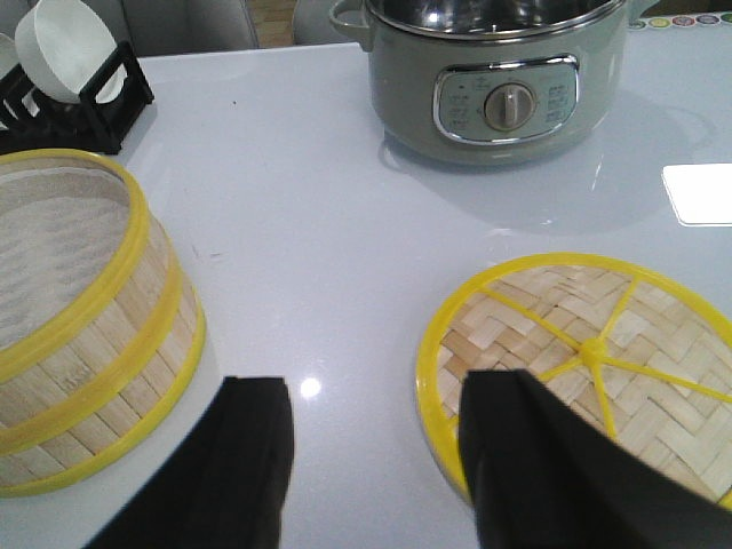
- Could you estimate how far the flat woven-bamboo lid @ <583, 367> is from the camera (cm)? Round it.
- 35 cm.
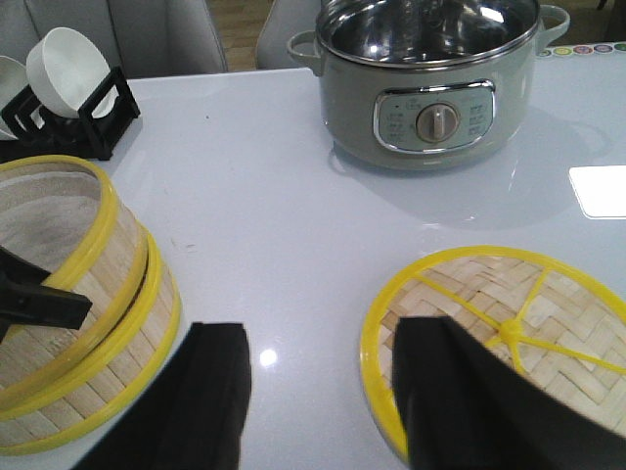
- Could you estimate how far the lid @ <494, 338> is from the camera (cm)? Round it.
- 36 cm.
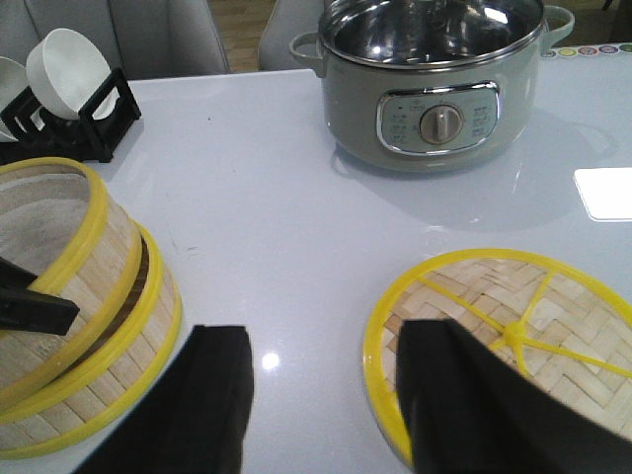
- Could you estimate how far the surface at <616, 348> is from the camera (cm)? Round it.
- 36 cm.
